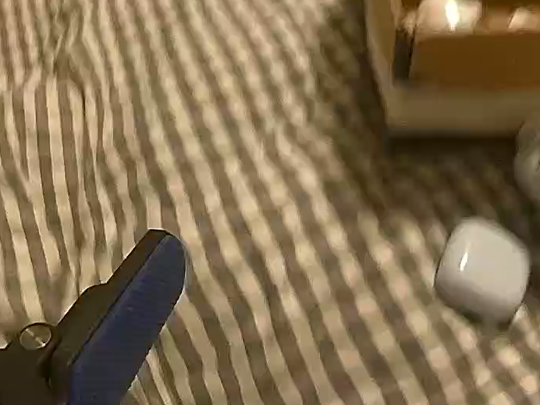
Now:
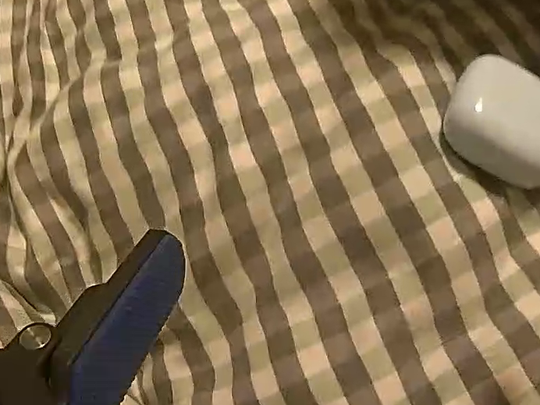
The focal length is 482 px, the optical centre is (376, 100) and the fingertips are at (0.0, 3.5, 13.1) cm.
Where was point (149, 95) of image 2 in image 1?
[208, 249]
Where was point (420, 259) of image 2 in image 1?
[421, 375]
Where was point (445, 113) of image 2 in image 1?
[438, 270]
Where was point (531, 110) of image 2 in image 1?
[501, 263]
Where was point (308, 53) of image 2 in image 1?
[334, 221]
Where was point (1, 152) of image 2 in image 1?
[73, 283]
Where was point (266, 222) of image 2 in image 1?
[310, 353]
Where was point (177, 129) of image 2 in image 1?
[236, 281]
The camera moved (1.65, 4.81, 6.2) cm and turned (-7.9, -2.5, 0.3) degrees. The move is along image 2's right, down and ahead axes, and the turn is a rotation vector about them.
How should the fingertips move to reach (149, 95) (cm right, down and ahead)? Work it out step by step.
Same point in image 1: (208, 249)
Lens distortion: noticeable, but triangulation still works here
Corrected for the turn = (208, 249) rotated by (7.9, 2.5, -0.3) degrees = (237, 178)
Disparity in x = 237 - 149 = 88 px
Pixels from centre = 237 - 376 = -139 px
Depth = (focal length * move right - pixels from centre * move ahead) / disparity = (482 * 1.65 - (-139) * 6.2) / 88 = (795.3 - (-861.8)) / 88 = 1657.1 / 88 = 18.8 cm
Right of the camera ~ -9.6 cm
Down from the camera ~ -0.2 cm
From the fingertips = (right, down, depth) - fingertips = (-9.6, -0.2, 18.8) - (0.0, 3.5, 13.1) = (-9.6, -3.7, 5.7) cm
Between the fingers? no
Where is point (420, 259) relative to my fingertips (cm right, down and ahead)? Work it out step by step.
Same point in image 1: (421, 375)
Lens distortion: too large to triangulate
Depth ~ 15.3 cm
Right of the camera ~ 1.5 cm
Down from the camera ~ 5.3 cm
From the fingertips = (right, down, depth) - fingertips = (1.5, 5.3, 15.3) - (0.0, 3.5, 13.1) = (1.5, 1.8, 2.2) cm
Between the fingers? no
